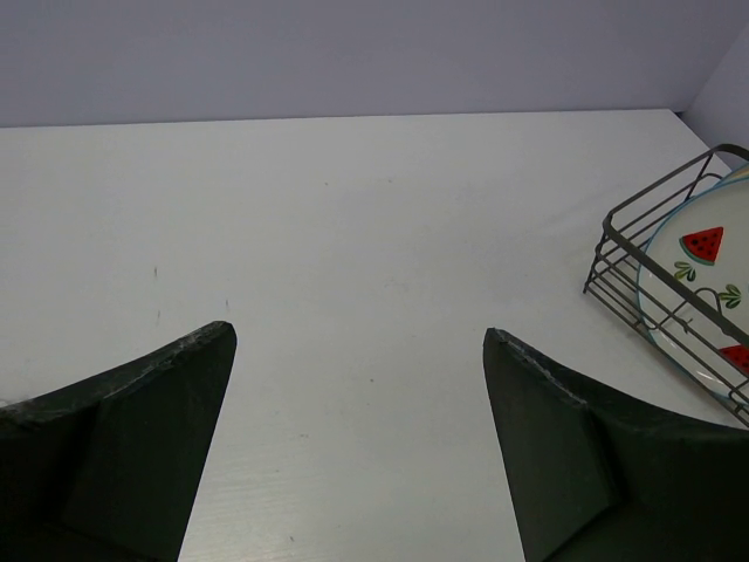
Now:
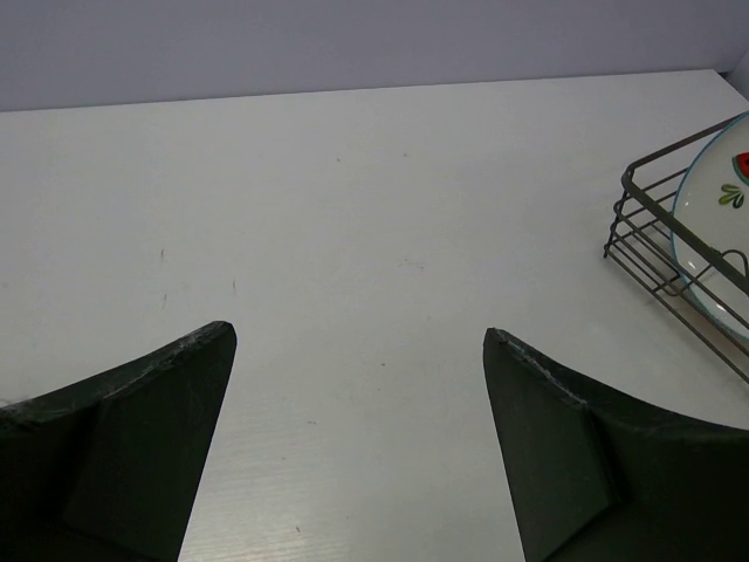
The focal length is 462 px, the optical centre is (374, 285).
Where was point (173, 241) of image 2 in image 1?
[167, 258]
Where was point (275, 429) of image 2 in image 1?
[269, 442]
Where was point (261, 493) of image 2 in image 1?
[256, 504]
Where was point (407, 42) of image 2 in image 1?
[394, 74]
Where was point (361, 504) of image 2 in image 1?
[352, 514]
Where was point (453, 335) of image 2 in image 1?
[438, 353]
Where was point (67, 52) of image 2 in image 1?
[62, 69]
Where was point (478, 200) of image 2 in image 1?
[460, 226]
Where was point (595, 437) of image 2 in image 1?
on the gripper
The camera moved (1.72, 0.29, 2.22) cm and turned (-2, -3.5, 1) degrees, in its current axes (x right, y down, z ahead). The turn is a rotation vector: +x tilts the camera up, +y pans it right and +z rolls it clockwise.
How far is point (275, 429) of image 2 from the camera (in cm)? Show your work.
Same point in image 1: (269, 442)
Lens distortion: small
With the camera's turn undone = (269, 442) rotated by (2, 3.5, -1) degrees = (302, 424)
Disparity in x = 302 − 275 = 27 px
Pixels from centre = 302 − 374 = -72 px
Depth = (focal length × move right − pixels from centre × move ahead) / disparity = (462 × 1.72 − (-72) × 2.22) / 27 = (794.64 − (-159.84)) / 27 = 954.48 / 27 = 35.4 cm
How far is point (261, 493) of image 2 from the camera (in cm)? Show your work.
Same point in image 1: (256, 504)
Lens distortion: small
With the camera's turn undone = (256, 504) rotated by (2, 3.5, -1) degrees = (291, 484)
Disparity in x = 291 − 261 = 30 px
Pixels from centre = 291 − 374 = -83 px
Depth = (focal length × move right − pixels from centre × move ahead) / disparity = (462 × 1.72 − (-83) × 2.22) / 30 = (794.64 − (-184.26)) / 30 = 978.9 / 30 = 32.6 cm
